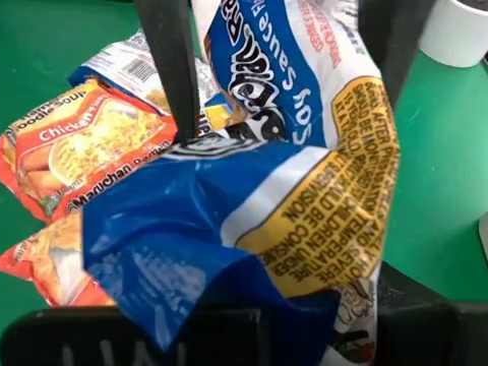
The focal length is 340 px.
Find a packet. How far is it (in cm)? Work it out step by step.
Pixel: (71, 147)
Endpoints: (10, 188), (138, 104)
Span in the image = √((138 − 10)² + (188 − 104)²) = 153 px
Actual span ≈ 12.1 cm
Distance = focal length × actual span ÷ span in the image = 340 × 12.1 ÷ 153 = 26.9 cm
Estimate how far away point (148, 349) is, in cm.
3.7
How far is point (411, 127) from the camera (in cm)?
36.8
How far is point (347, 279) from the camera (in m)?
0.060
